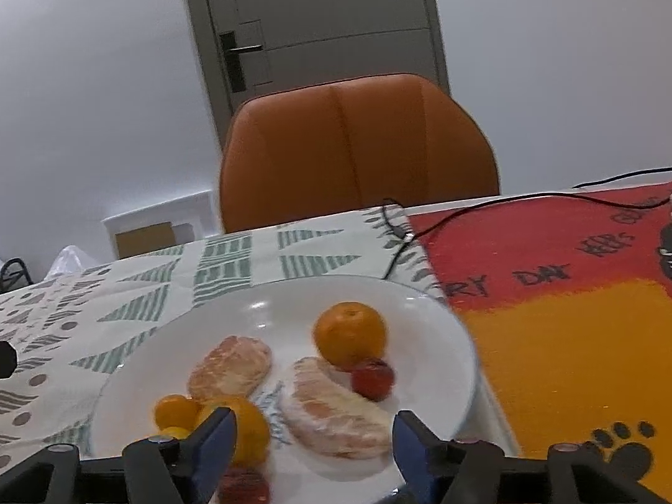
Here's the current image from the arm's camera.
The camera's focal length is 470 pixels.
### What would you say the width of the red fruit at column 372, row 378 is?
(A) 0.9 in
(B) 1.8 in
A

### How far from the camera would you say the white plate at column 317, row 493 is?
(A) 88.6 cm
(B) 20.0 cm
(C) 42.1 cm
B

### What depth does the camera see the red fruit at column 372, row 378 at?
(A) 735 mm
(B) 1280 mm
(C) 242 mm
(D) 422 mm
C

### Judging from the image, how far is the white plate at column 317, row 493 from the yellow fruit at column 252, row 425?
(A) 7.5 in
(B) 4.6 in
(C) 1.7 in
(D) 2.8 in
C

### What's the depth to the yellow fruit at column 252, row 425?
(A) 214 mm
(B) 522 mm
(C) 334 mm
A

